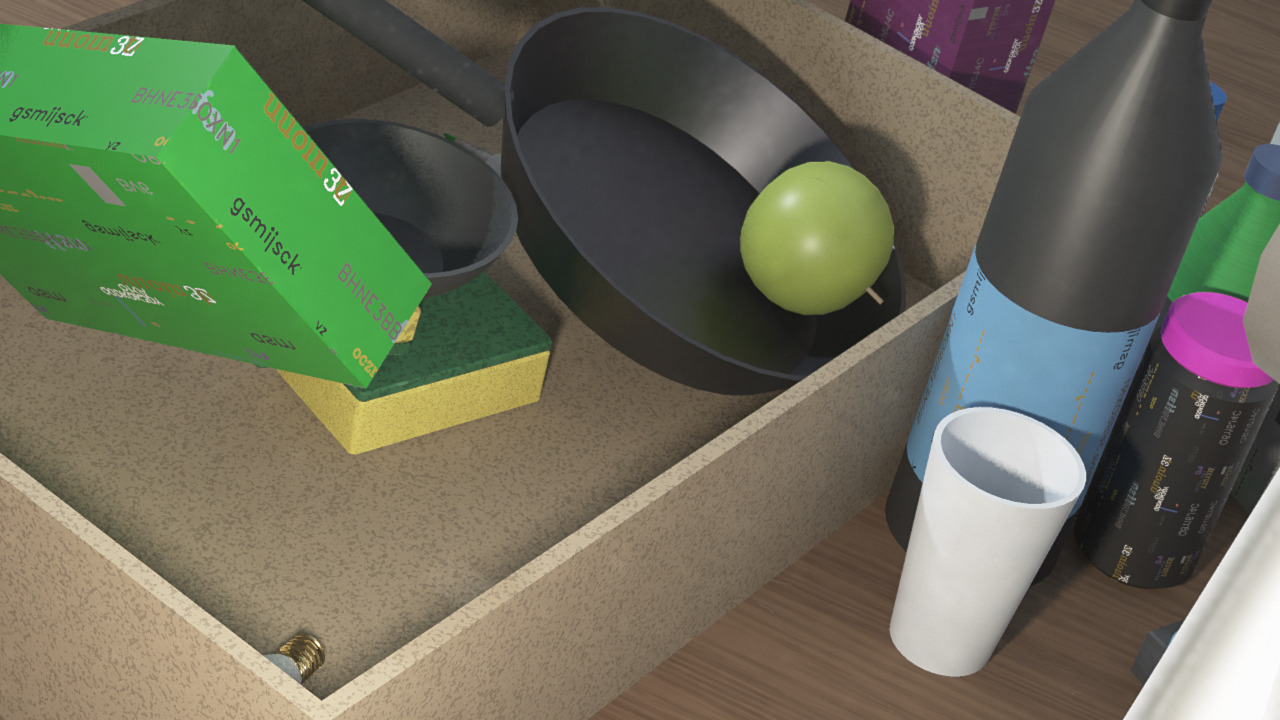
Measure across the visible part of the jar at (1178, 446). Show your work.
Physical size ≈ 14.9 cm
Edge pixels: (1120, 582), (1241, 300)
Size in pixels = √((1241 - 1120)² + (582 - 300)²) = 307 px
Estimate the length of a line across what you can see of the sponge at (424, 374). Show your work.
Physical size ≈ 11.5 cm
Edge pixels: (321, 421), (536, 324)
Size in pixels = √((536 - 321)² + (421 - 324)²) = 236 px
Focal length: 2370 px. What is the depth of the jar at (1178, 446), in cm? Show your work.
Depth = focal length · physical size / size in pixels = 2370 · 14.9 / 307 = 115.0 cm
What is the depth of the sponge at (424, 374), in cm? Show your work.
Depth = focal length · physical size / size in pixels = 2370 · 11.5 / 236 = 115.5 cm
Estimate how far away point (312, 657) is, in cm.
96.7
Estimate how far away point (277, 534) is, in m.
1.053
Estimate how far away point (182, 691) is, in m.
0.852
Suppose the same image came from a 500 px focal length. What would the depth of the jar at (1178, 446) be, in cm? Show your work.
Depth = focal length · physical size / size in pixels = 500 · 14.9 / 307 = 24.3 cm
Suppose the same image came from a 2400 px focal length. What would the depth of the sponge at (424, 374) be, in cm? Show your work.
Depth = focal length · physical size / size in pixels = 2400 · 11.5 / 236 = 116.9 cm
